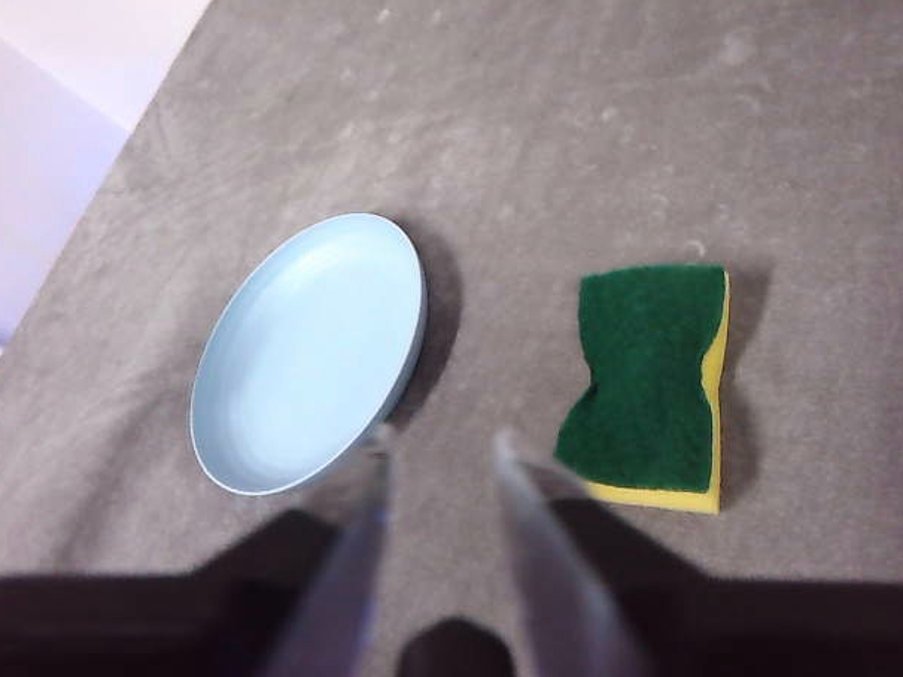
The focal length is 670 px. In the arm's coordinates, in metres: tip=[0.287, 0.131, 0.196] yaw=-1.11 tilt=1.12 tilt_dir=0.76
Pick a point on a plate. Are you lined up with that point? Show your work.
Plate: pixel (309, 357)
Where the gripper would land if lowered vertically: (690, 642)
Error right in the image ≈ -0.216 m
Error up in the image ≈ 0.201 m
Image right, in the arm's axes = (cos(yaw), sin(yaw)) = (cos(-1.11), sin(-1.11)) = (0.445, -0.896)
Image up, in the arm's axes = (-sin(yaw), cos(yaw)) = (0.896, 0.445)
Move = error right × image right + error up × image up = -0.216 × (0.445, -0.896) + 0.201 × (0.896, 0.445) = (0.084, 0.283) m
New position = tip + move = (0.287, 0.131) + (0.084, 0.283) = (0.371, 0.414) m
Length of the move = √(0.084² + 0.283²) = 0.295 m
Lined up (within 0.02 m)? 0.295 ≥ 0.02, so no
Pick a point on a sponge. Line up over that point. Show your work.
Sponge: pixel (639, 434)
Where the gripper would land if lowered vertically: (690, 642)
Error right in the image ≈ 0.005 m, ignoring height (the point only appears left of the landing spot because of the viewpoint)
Error up in the image ≈ 0.069 m
Image right, in the arm's axes = (cos(yaw), sin(yaw)) = (cos(-1.11), sin(-1.11)) = (0.445, -0.896)
Image up, in the arm's axes = (-sin(yaw), cos(yaw)) = (0.896, 0.445)
Move = error right × image right + error up × image up = 0.005 × (0.445, -0.896) + 0.069 × (0.896, 0.445) = (0.064, 0.026) m
New position = tip + move = (0.287, 0.131) + (0.064, 0.026) = (0.351, 0.157) m
Length of the move = √(0.064² + 0.026²) = 0.069 m
Lined up before the move (within 0.02 m)? 0.069 ≥ 0.02, so no
